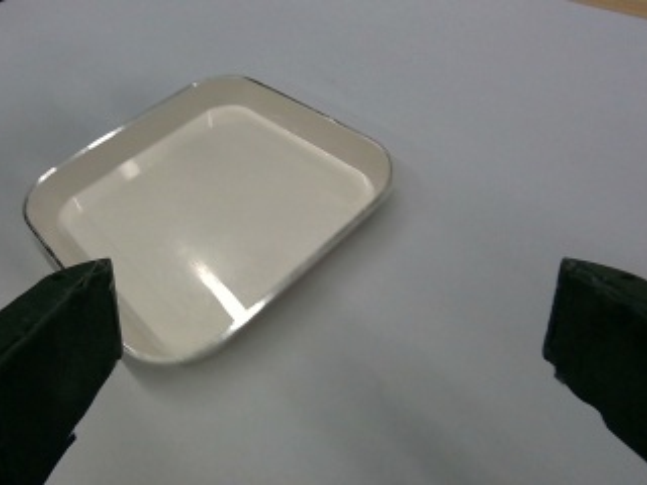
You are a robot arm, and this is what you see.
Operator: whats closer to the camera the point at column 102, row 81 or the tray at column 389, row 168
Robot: tray at column 389, row 168
